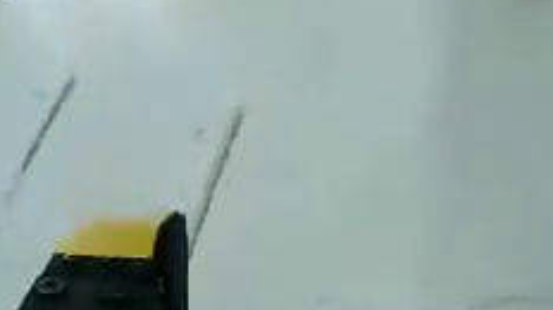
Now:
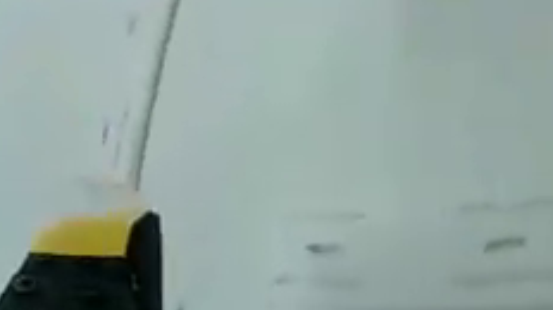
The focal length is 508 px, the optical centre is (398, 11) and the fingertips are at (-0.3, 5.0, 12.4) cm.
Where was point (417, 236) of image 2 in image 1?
out of view
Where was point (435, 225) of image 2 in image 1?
out of view
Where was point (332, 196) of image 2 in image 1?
[361, 290]
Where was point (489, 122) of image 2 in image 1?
[506, 228]
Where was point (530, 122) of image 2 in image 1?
[541, 228]
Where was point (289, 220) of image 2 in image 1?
[321, 307]
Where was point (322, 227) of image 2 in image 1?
out of view
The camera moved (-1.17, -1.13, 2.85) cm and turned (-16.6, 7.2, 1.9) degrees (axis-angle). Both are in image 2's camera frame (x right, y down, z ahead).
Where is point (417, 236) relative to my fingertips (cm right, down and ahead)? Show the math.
Same point in image 1: out of view, so can't triangulate
Depth by eye ≈ 15.6 cm
Right of the camera ≈ 0.6 cm
Down from the camera ≈ 7.4 cm
From the fingertips = (right, down, depth) - fingertips = (0.6, 7.4, 15.6) - (-0.3, 5.0, 12.4) = (0.9, 2.4, 3.2) cm
Between the fingers? no
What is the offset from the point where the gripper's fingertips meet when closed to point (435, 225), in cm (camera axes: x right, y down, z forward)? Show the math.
Same point in image 1: out of view, so can't triangulate
Depth by eye ≈ 15.6 cm
Right of the camera ≈ 1.2 cm
Down from the camera ≈ 7.0 cm
From the fingertips = (right, down, depth) - fingertips = (1.2, 7.0, 15.6) - (-0.3, 5.0, 12.4) = (1.5, 2.0, 3.2) cm
Between the fingers? no
